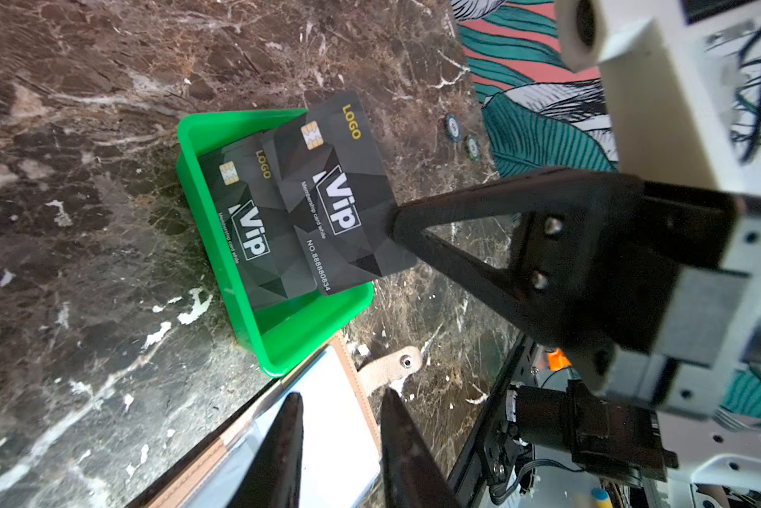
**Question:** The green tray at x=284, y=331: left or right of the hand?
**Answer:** left

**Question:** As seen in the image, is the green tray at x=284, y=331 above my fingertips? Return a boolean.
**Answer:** true

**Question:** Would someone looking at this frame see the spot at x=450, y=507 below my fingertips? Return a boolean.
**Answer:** true

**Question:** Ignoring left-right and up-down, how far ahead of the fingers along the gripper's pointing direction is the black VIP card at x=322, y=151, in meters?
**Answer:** approx. 0.09 m

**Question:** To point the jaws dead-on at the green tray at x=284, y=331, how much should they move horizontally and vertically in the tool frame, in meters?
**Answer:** left: 0.03 m, down: 0.06 m

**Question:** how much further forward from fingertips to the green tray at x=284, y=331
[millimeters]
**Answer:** approx. 91 mm

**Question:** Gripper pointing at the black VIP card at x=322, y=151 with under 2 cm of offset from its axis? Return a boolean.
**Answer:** false

